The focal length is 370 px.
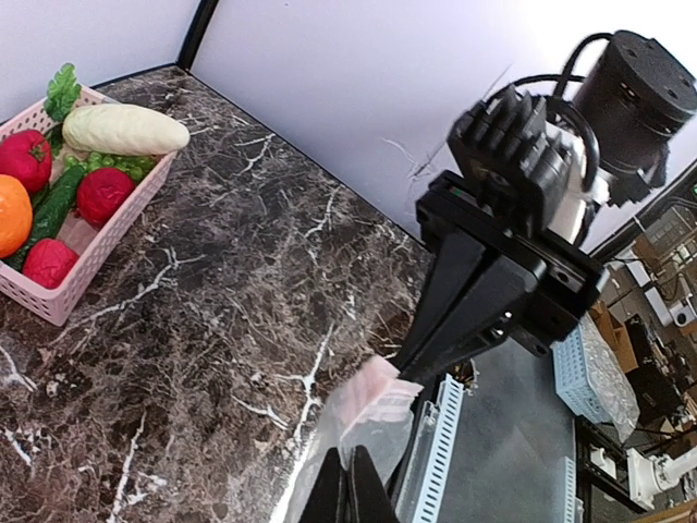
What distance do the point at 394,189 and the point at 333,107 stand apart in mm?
217

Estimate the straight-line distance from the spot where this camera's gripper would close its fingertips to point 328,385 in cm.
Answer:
36.8

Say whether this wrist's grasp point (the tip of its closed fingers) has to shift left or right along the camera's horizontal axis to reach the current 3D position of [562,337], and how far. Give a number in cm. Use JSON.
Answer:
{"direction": "right", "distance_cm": 11.3}

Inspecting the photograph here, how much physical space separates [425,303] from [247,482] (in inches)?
11.48

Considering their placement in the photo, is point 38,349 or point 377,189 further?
point 377,189

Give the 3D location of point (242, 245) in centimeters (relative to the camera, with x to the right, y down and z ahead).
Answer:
(-13.5, -2.4, 51.0)

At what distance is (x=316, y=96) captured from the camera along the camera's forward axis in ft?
2.39

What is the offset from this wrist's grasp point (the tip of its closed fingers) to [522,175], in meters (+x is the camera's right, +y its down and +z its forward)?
(0.051, -0.079, 0.006)

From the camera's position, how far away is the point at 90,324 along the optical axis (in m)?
0.33

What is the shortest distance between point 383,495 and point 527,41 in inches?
28.36

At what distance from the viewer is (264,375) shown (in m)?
0.41

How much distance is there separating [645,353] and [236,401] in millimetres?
3638

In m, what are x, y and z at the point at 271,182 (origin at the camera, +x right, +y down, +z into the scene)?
(-0.116, -0.138, 0.627)

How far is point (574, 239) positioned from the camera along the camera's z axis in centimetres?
17.2

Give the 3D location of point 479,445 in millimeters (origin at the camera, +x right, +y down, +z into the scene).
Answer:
(220, 285, 510)

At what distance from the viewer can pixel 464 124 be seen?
0.10 m

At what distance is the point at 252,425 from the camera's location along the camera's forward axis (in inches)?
14.41

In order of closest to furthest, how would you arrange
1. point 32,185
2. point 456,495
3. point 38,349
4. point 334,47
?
1. point 38,349
2. point 32,185
3. point 456,495
4. point 334,47

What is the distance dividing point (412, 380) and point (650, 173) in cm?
21.4

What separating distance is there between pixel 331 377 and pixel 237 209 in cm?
28.1

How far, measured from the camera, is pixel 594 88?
0.14 m

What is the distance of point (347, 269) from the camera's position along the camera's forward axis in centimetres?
59.6

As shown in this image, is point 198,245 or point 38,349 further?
point 198,245

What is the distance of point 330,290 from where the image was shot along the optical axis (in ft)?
1.80

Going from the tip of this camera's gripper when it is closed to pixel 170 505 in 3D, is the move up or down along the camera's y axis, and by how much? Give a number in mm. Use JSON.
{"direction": "down", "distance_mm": 170}

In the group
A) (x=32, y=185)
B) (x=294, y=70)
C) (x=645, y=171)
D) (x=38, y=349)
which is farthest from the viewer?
(x=294, y=70)

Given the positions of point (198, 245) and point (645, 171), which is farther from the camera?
point (198, 245)
